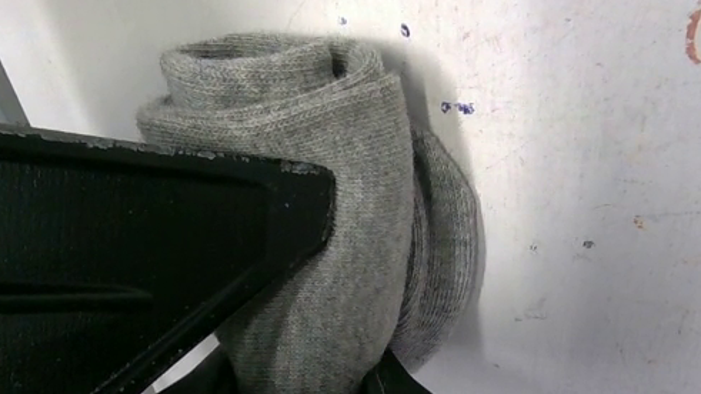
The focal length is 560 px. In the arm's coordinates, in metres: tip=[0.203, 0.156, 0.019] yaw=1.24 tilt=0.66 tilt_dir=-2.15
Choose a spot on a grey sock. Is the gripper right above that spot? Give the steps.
Grey sock: pixel (317, 100)
Where the gripper would land: (331, 314)
Offset right in the image: about 0.009 m, ignoring height (the point only appears left of the landing spot because of the viewpoint)
Offset up in the image: about 0.070 m
Image right, in the arm's axes = (cos(yaw), sin(yaw)) = (cos(1.24), sin(1.24)) = (0.325, 0.946)
Image up, in the arm's axes = (-sin(yaw), cos(yaw)) = (-0.946, 0.325)
Move = offset right * image right + offset up * image up = 0.009 * (0.325, 0.946) + 0.070 * (-0.946, 0.325) = (-0.063, 0.031) m
Goal = tip + move = (0.203, 0.156) + (-0.063, 0.031) = (0.140, 0.187) m
Distance to move = sqrt((-0.063)^2 + 0.031^2) = 0.070 m
Lined up (within 0.02 m)? 0.070 >= 0.02, so no
